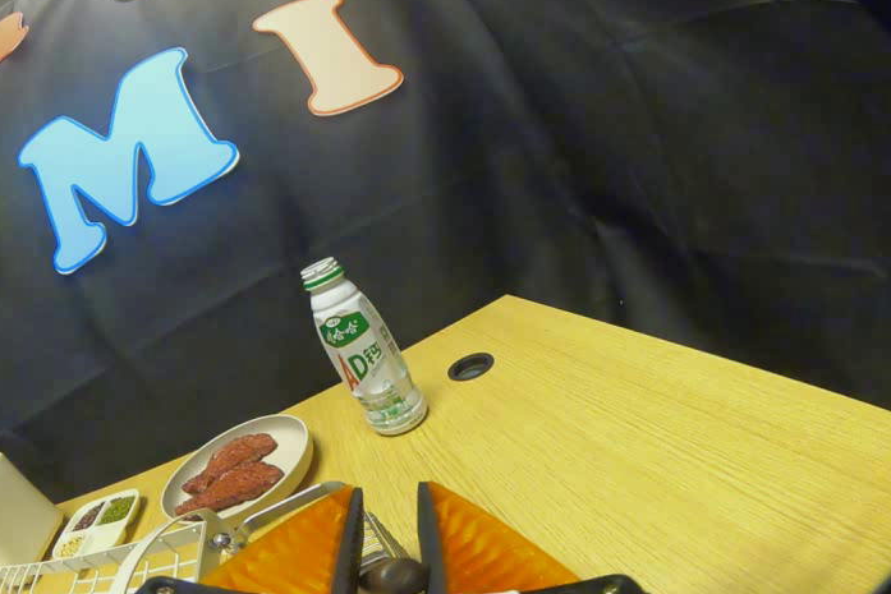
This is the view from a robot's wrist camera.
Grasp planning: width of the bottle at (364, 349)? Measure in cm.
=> 5.7 cm
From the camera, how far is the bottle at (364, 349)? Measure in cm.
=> 34.7 cm
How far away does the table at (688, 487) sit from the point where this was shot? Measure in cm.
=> 17.8 cm
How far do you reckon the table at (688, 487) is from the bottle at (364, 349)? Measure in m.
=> 0.269 m
